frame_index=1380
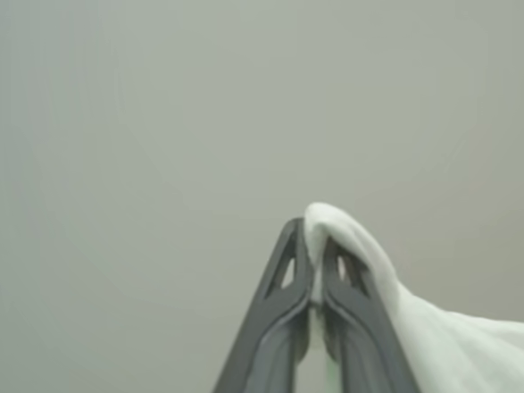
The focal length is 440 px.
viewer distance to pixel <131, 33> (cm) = 44.5
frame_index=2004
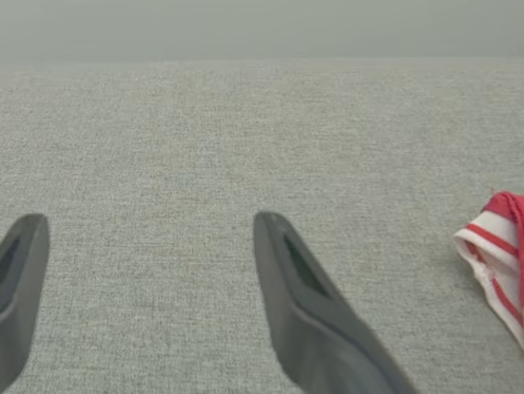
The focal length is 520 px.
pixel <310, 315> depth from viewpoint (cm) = 8.4
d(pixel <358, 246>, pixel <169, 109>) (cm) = 15.9
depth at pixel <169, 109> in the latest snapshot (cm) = 34.0
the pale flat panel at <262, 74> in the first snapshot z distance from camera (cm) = 45.8
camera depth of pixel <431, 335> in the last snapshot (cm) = 21.9
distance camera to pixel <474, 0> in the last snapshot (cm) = 66.3
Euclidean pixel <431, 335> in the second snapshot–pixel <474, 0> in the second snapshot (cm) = 55.4
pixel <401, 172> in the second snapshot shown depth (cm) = 29.6
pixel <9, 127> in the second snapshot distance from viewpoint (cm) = 31.6
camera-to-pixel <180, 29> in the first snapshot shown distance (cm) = 44.7
